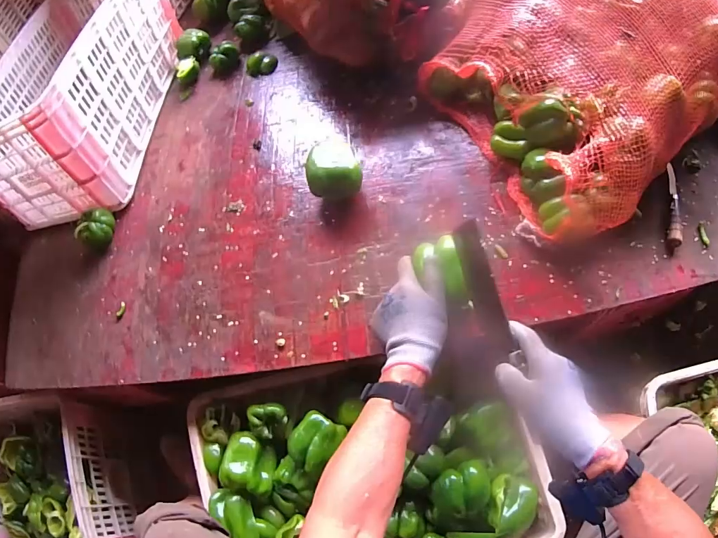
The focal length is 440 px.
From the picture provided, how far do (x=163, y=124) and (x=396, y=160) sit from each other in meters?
0.497

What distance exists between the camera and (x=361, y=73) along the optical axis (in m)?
0.736

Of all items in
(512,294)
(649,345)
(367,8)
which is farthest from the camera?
(649,345)

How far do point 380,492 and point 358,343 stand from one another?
0.752 feet

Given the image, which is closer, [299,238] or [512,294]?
[512,294]

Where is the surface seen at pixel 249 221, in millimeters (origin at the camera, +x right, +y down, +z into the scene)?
(-175, -74, 671)

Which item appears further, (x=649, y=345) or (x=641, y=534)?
(x=649, y=345)

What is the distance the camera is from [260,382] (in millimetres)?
634

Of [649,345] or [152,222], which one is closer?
[152,222]

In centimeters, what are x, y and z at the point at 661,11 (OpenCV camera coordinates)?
(44.2, -40.8, 46.0)

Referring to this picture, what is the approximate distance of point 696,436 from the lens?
37.9 centimetres

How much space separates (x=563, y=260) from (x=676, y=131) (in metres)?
0.273

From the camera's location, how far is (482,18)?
0.583 meters

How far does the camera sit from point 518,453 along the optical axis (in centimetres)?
56.9

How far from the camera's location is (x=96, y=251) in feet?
2.272

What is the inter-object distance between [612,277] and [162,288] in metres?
0.686

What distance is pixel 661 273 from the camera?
53.1 cm

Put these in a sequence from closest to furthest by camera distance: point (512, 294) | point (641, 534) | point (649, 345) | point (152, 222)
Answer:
point (641, 534) → point (512, 294) → point (152, 222) → point (649, 345)

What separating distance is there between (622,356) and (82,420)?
117.9cm

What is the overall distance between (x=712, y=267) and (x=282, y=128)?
2.509 feet

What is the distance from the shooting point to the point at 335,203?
2.023ft

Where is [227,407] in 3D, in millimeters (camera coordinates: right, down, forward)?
(-212, 211, 632)

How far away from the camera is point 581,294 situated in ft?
1.767
